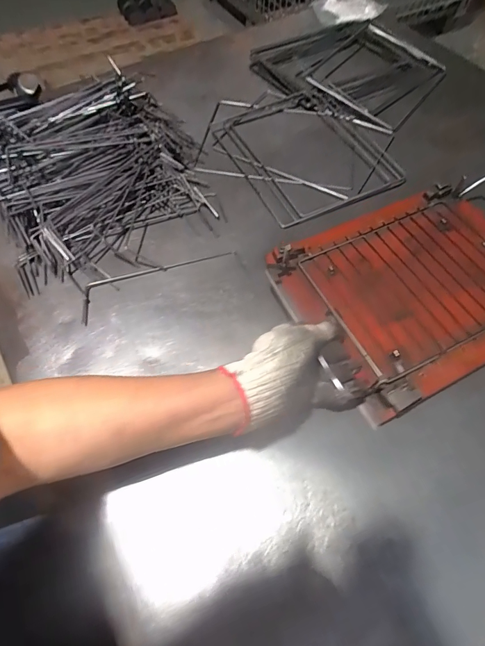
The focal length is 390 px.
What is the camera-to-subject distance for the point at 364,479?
1.243 feet

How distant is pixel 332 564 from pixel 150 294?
34.6 cm

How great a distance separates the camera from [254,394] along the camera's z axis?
0.32 meters

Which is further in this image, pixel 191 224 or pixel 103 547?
pixel 191 224

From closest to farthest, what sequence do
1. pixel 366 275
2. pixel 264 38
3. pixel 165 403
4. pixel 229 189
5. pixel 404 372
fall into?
pixel 165 403, pixel 404 372, pixel 366 275, pixel 229 189, pixel 264 38

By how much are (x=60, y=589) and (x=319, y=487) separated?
28.7cm

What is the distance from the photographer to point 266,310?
0.47 meters

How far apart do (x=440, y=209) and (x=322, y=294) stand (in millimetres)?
228

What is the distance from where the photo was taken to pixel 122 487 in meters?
0.39

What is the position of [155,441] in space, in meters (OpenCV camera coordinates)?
(-0.070, 0.096, 0.315)

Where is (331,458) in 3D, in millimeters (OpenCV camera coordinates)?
(88, 134, 388)

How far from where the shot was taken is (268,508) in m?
0.37

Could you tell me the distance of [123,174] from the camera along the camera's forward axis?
546 millimetres

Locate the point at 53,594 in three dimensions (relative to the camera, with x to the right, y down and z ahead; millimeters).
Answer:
(-192, 274, 395)

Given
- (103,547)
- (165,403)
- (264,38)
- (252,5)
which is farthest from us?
(252,5)

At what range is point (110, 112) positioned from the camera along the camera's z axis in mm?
590

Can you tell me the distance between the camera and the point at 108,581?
34.8 cm

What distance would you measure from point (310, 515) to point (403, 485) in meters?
0.10

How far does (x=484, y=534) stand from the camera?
354 millimetres

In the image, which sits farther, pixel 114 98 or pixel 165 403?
pixel 114 98

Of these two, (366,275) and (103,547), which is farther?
(366,275)

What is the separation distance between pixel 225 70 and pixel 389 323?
0.60 metres

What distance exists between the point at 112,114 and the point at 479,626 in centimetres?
73.6
